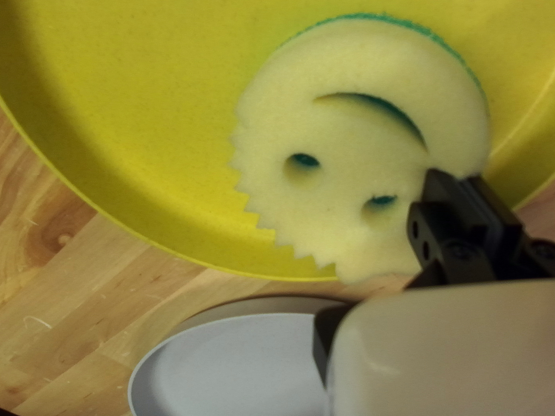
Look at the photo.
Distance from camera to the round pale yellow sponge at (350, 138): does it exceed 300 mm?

No.

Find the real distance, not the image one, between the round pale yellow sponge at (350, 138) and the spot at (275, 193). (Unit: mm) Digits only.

38

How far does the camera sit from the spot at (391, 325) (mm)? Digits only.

72

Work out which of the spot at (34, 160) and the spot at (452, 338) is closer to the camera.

spot at (452, 338)

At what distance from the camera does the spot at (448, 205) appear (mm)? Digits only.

129

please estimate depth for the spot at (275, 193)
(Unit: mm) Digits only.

163

